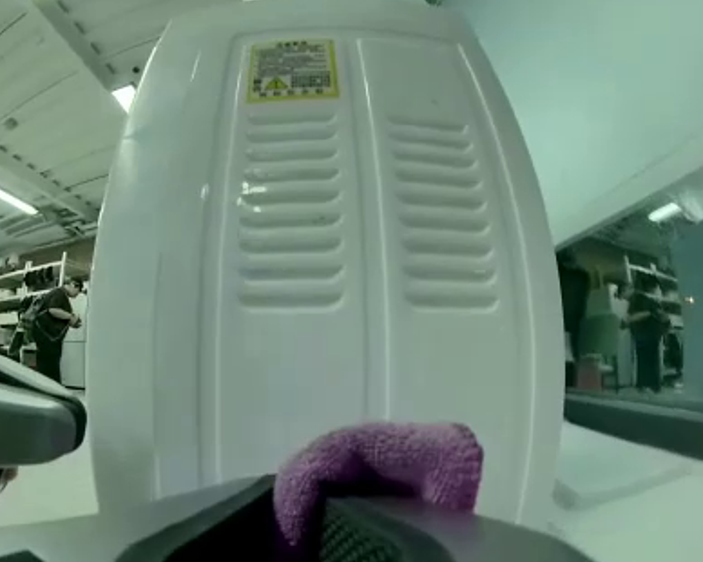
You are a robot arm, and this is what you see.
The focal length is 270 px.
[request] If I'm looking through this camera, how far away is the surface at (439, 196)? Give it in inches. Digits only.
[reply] 5.9
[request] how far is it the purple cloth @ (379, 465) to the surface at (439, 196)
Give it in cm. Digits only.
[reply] 13.3
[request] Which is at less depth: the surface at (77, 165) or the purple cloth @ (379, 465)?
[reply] purple cloth @ (379, 465)
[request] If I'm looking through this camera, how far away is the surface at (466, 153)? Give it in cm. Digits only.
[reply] 16.2
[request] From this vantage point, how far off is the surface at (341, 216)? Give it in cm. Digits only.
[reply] 14.1
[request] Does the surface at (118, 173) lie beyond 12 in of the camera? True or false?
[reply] False
